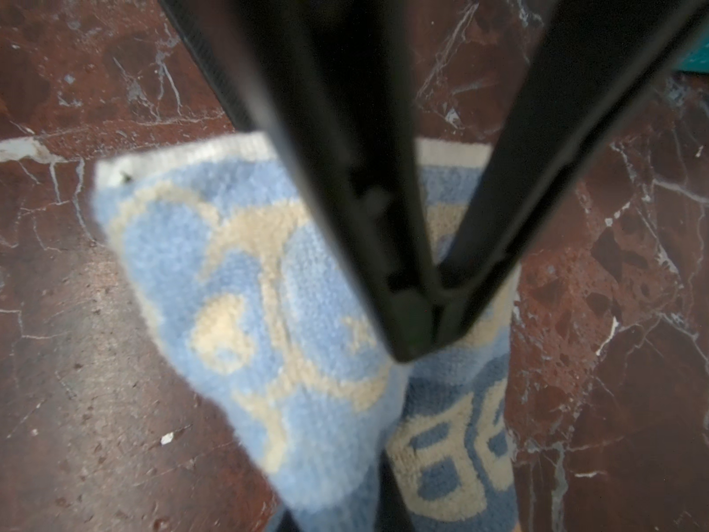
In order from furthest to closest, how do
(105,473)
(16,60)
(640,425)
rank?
(640,425) > (16,60) > (105,473)

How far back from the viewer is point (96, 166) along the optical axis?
137mm

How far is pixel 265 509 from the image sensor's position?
0.126 metres

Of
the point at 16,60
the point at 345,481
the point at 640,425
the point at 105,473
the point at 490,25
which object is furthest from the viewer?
the point at 490,25

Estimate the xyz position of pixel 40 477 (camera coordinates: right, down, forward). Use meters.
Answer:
(-0.123, 0.077, 0.110)

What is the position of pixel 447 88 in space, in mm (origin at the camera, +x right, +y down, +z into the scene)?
(59, -106, 195)

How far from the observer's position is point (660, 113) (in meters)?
0.236

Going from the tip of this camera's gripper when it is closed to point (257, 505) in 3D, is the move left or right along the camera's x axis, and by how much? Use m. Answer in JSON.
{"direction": "left", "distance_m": 0.036}

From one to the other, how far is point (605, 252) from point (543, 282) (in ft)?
0.176

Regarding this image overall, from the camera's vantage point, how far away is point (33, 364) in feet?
0.382

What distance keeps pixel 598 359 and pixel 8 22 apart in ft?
1.164

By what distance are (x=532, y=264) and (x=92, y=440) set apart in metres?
0.233

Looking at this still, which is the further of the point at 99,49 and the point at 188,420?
the point at 99,49

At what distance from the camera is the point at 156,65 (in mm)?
153

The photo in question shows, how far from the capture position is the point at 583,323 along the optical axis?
183 millimetres

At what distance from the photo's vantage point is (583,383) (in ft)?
0.576

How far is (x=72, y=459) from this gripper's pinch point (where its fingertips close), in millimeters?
111

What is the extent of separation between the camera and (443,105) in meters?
0.191

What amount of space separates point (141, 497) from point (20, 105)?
175 mm

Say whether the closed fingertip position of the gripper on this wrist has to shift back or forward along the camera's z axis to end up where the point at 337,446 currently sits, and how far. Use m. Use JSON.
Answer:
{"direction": "back", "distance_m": 0.037}

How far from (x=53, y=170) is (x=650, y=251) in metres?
0.344

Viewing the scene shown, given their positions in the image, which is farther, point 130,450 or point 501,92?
point 501,92

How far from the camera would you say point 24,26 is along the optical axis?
14.2 centimetres

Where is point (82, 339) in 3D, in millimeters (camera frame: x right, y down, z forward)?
(-116, 29, 122)

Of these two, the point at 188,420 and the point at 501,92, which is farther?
the point at 501,92

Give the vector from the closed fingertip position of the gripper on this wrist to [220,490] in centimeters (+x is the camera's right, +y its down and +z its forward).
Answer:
(-5.2, 3.8, 3.0)

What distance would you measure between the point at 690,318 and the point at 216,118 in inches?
12.26
